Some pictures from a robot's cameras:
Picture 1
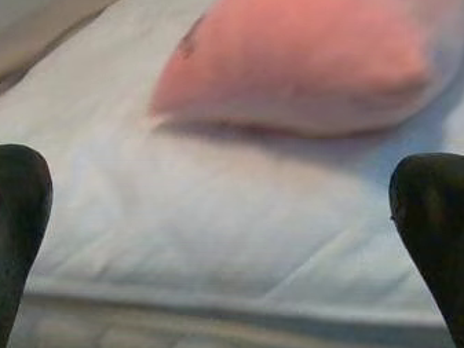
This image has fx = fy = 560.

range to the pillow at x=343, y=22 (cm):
43
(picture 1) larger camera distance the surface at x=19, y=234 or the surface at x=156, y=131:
surface at x=156, y=131
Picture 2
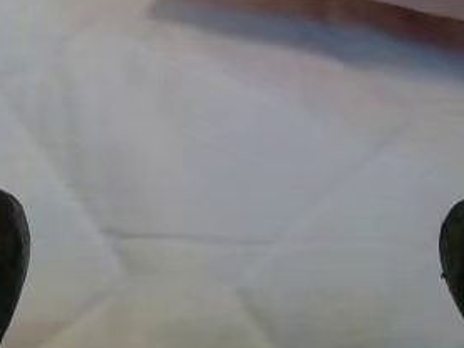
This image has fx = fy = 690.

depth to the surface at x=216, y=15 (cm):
27
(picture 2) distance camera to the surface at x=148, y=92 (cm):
25
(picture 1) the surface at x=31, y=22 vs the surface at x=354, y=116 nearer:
surface at x=354, y=116
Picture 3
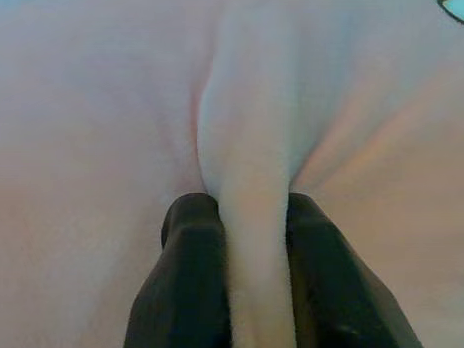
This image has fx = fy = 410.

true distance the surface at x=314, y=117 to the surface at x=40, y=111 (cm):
7
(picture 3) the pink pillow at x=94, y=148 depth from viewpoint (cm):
10
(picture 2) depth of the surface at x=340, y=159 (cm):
23
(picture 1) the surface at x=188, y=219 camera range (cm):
51
